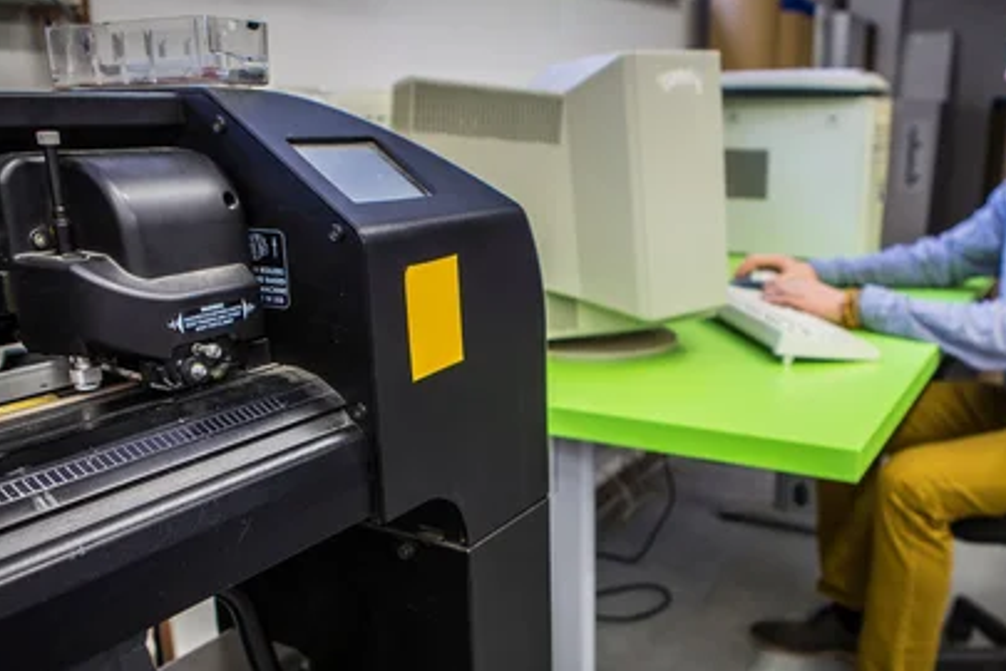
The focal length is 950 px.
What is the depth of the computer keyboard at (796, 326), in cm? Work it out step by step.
Edge pixels: (726, 292), (877, 359)
True span ≈ 24.7 cm
Apparent span = sqrt((877 - 726)^2 + (359 - 292)^2) = 165 px
Distance from the camera = focal length * true span / apparent span = 950 * 24.7 / 165 = 142.2 cm
